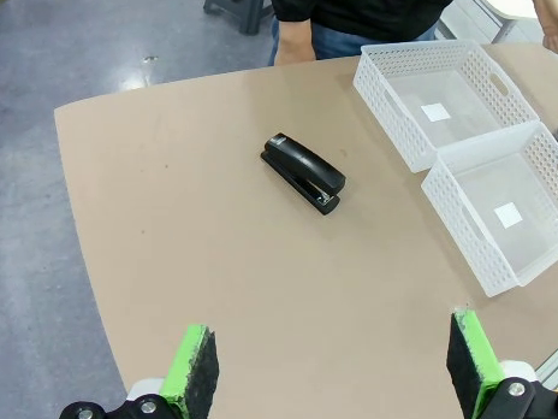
The range from the camera to the stapler near 301,173 is 21 in.
The range from the camera to point 126,63 is 72 in.
The range from the camera to point 12,177 is 57 in.
